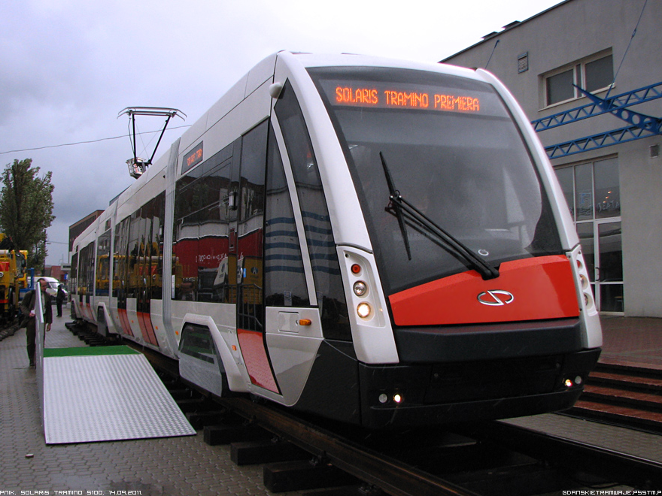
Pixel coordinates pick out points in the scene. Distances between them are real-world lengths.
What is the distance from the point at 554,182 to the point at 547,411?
1618 millimetres

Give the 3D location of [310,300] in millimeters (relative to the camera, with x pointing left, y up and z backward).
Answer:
(132, -332, -4062)

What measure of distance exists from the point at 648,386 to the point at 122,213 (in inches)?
358

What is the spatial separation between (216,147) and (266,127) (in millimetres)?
1466

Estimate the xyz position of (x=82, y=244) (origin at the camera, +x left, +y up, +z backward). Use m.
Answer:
(7.79, 0.11, -20.00)

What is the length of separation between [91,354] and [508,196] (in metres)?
5.82

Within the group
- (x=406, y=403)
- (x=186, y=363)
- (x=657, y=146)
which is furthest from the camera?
(x=657, y=146)

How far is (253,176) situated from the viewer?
505cm

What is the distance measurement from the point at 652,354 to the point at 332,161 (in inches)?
265

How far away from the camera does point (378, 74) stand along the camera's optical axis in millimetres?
4614

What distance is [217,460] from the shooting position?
5.34m

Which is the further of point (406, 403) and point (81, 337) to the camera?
point (81, 337)

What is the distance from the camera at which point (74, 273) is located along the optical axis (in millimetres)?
23123

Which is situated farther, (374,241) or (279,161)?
(279,161)

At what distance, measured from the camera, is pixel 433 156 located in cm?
438

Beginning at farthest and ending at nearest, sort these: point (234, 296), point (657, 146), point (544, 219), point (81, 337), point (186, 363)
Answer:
point (81, 337)
point (657, 146)
point (186, 363)
point (234, 296)
point (544, 219)

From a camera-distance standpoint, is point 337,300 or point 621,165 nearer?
point 337,300

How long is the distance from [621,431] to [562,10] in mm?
12576

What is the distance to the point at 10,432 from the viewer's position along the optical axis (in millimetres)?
6559

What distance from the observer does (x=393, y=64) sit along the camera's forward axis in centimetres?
477

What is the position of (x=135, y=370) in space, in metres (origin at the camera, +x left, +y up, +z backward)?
(2.28, -1.43, -7.44)

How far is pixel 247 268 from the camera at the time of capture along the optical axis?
16.4 ft

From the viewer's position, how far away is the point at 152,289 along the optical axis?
8445 mm
